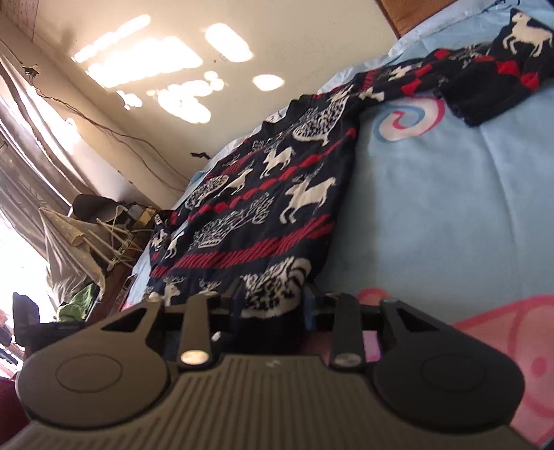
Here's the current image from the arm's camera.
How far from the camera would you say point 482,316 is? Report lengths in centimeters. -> The camera is 7.1 cm from point 482,316.
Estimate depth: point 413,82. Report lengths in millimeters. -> 180 mm, roughly.
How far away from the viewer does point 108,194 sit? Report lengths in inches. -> Around 33.3 in.
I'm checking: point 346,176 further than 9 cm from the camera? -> yep
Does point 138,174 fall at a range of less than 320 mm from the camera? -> nope
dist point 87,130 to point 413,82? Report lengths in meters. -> Looks like 0.949 m.
